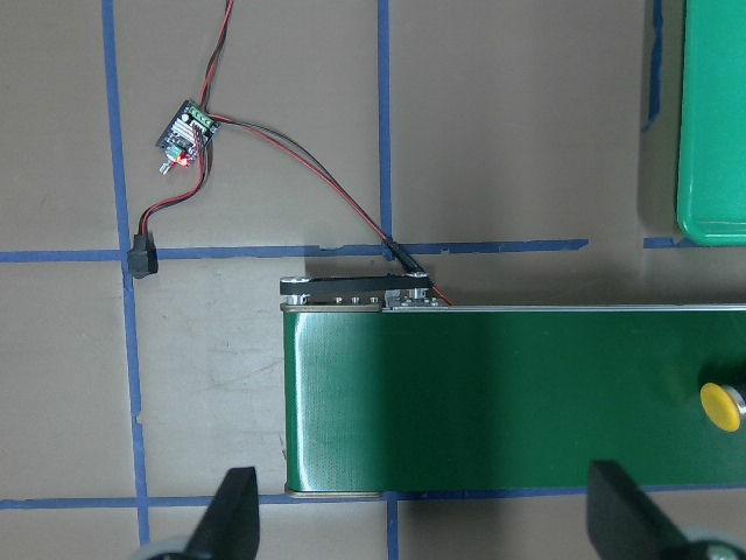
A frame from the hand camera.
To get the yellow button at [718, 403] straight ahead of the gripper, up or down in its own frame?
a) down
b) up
a
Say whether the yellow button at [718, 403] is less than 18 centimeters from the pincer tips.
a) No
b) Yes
a
